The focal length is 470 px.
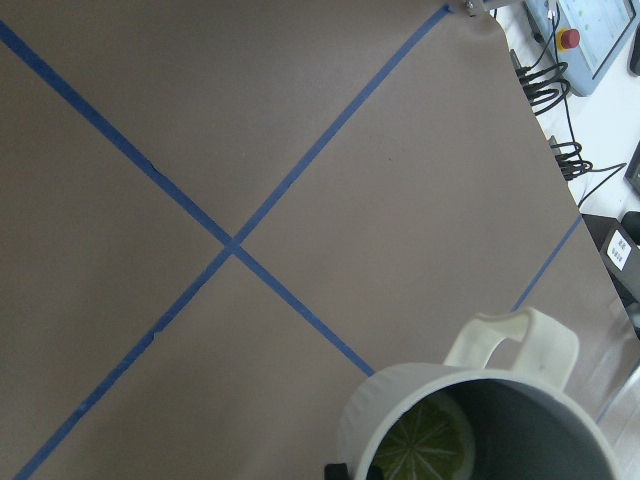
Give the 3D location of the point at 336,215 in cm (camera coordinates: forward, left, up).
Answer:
(48.5, -1.7, 2.8)

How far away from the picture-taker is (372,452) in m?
0.179

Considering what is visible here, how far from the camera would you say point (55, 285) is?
362 millimetres

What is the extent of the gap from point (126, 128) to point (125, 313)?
6.02 inches

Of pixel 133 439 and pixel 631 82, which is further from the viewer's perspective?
pixel 631 82

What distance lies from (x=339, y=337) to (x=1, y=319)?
31.5cm

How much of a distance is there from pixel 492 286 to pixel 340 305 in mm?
250

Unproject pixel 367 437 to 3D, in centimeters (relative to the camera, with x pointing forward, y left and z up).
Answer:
(18.6, -1.9, -7.8)

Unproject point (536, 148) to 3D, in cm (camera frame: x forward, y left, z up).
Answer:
(63.2, -29.4, 12.8)

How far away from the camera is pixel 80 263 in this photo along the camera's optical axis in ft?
1.209

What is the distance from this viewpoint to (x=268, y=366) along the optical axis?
477mm

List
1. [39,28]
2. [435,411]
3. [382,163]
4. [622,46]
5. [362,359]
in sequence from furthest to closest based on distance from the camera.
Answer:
[622,46]
[362,359]
[382,163]
[39,28]
[435,411]

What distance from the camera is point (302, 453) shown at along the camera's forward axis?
0.521m

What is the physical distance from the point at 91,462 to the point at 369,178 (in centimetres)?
37.4

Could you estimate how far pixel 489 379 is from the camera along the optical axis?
0.220 m

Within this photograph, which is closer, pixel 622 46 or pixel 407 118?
pixel 407 118

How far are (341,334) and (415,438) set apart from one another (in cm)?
27.1

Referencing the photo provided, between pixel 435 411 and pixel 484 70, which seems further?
pixel 484 70

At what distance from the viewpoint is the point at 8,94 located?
1.066 feet

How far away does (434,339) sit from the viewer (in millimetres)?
599

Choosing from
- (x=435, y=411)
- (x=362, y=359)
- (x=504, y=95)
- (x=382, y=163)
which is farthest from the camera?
(x=504, y=95)

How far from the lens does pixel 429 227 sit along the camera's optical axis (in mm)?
557

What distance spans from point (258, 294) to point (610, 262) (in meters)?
0.721
